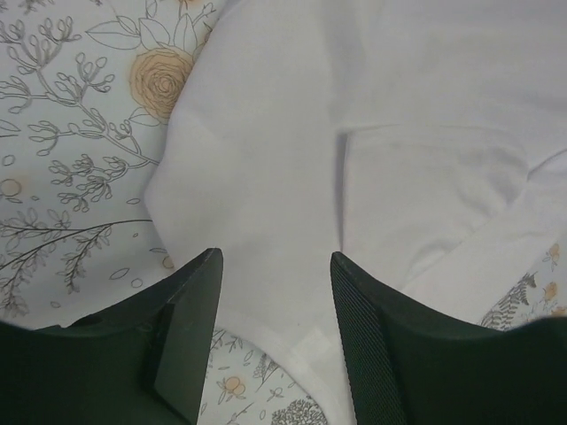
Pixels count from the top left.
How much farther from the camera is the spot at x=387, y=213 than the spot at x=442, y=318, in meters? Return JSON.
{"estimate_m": 0.182}
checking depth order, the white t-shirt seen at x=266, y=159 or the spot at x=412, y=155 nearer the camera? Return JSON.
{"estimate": "white t-shirt seen at x=266, y=159"}
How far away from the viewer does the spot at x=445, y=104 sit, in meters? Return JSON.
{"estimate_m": 0.263}
